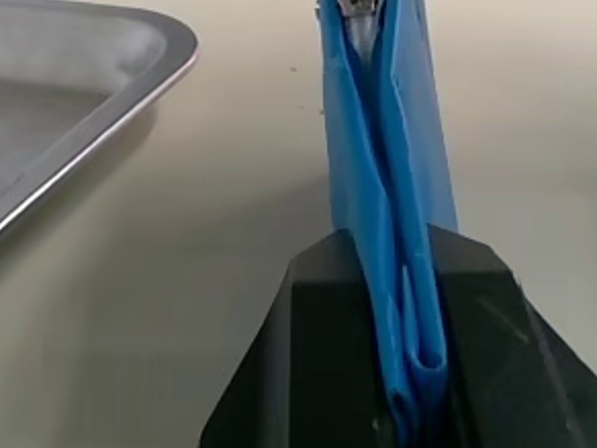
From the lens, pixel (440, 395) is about 66 mm away.
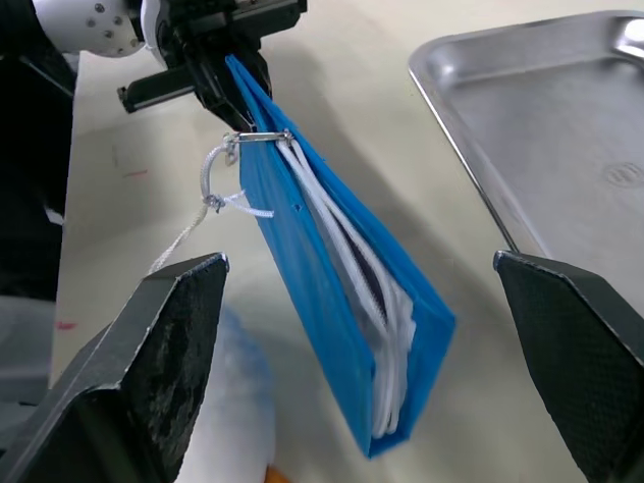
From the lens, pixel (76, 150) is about 285 mm away.
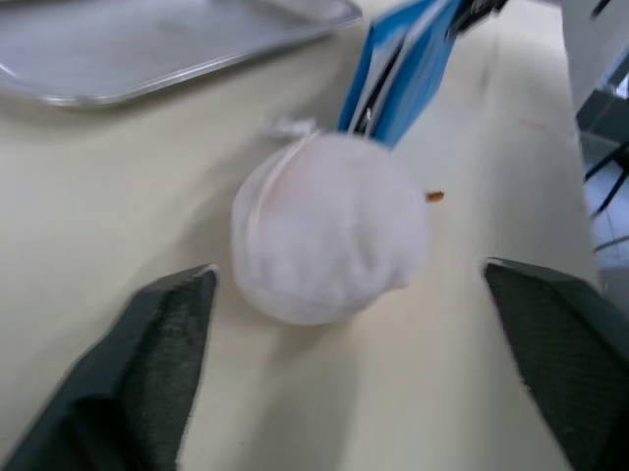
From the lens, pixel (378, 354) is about 144 mm away.
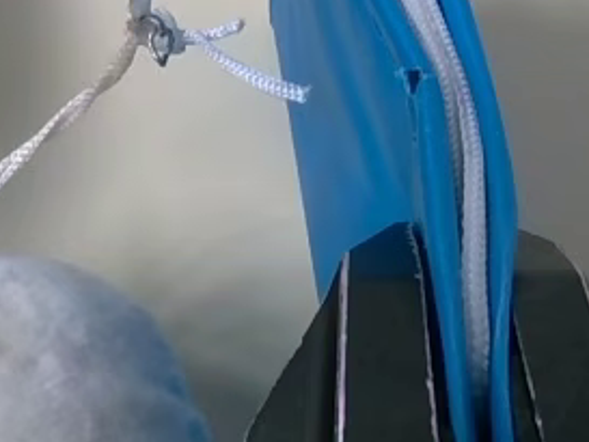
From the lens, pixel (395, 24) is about 93 mm away.
